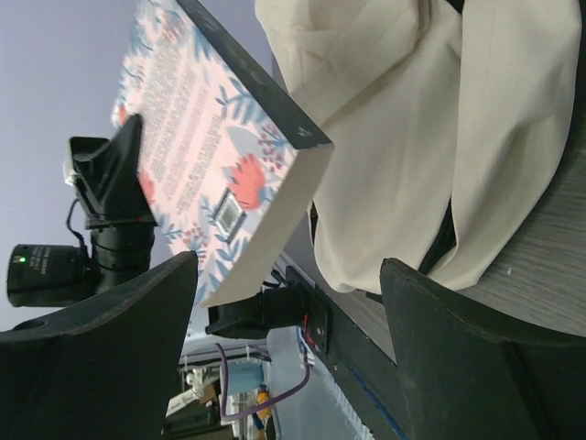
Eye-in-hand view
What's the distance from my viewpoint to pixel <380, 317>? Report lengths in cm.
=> 35.7 centimetres
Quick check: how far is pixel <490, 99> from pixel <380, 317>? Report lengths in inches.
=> 9.9 inches
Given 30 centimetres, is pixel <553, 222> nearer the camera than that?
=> yes
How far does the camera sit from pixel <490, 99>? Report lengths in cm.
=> 15.7 centimetres
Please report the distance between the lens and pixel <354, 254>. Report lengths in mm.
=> 257 millimetres
